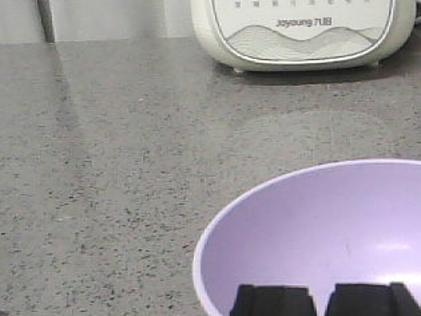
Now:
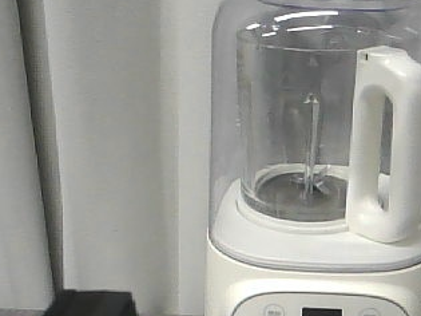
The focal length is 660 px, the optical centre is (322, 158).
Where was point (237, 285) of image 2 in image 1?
out of view
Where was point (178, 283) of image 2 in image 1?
[163, 3]
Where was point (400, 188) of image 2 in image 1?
out of view
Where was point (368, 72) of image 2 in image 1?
out of view
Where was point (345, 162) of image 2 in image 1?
out of view
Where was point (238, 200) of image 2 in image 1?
out of view
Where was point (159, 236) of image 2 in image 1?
out of view
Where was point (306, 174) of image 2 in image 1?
out of view
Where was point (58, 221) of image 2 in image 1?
out of view
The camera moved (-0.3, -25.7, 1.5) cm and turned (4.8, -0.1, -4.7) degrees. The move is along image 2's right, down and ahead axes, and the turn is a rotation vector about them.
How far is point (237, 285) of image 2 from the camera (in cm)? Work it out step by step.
Match in image 1: out of view, so can't triangulate
Depth by eye ≈ 51.0 cm
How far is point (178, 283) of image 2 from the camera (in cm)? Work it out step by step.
Match in image 1: (163, 3)
Lens distortion: small
Corrected for the turn = (163, 3) rotated by (-4.8, 0.1, 4.7) degrees = (178, 48)
Disparity in y = 48 - 283 = -235 px
Pixels from centre = 48 - 158 = -110 px
Depth = (focal length · move down - pixels from centre · move ahead) / disparity = (660 · (-25.7) - (-110) · 1.5) / (-235) = (-16962 - (-165)) / (-235) = -16797 / (-235) = 71.5 cm
